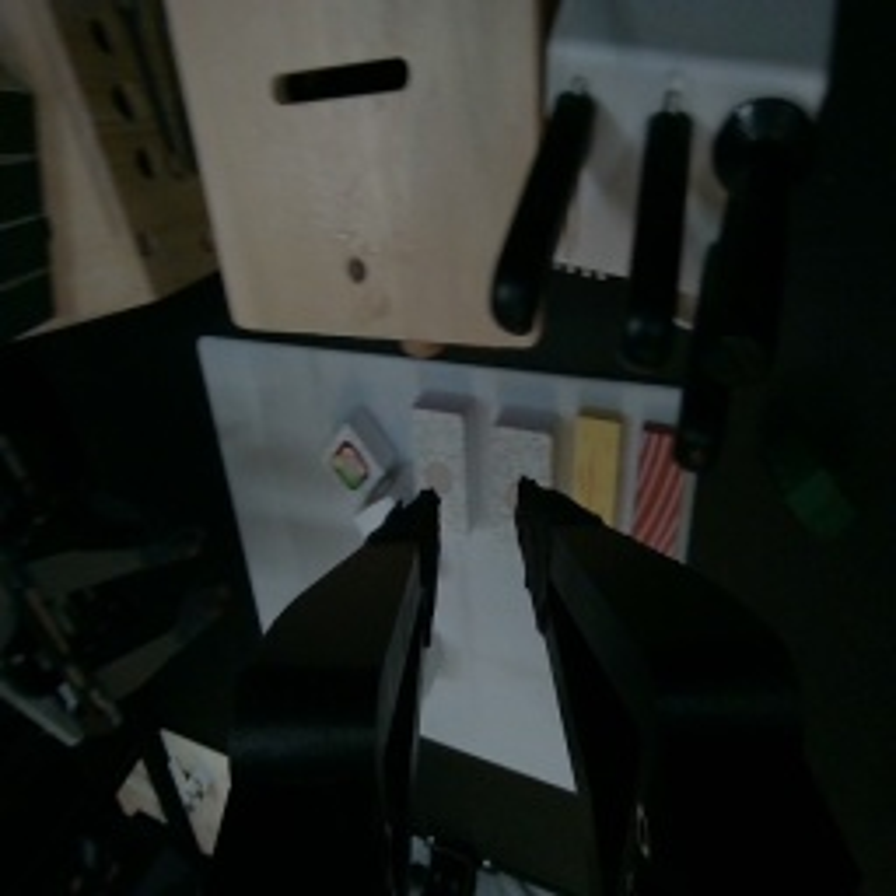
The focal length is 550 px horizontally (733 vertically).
Operator: What is the distance between the camera and the cleaver seen at [544, 211] (centimeters)?
Robot: 13.8
Operator: Would you mind estimating how wide the cleaver seen at [544, 211] is (centimeters)?
Robot: 1.1
